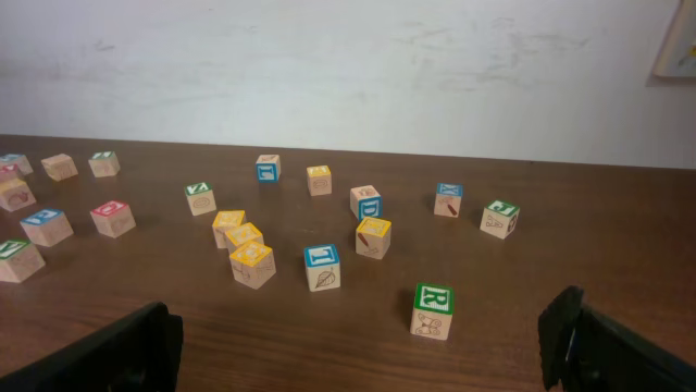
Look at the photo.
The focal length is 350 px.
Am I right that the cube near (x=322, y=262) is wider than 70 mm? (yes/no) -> no
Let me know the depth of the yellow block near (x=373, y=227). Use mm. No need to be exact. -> 383 mm
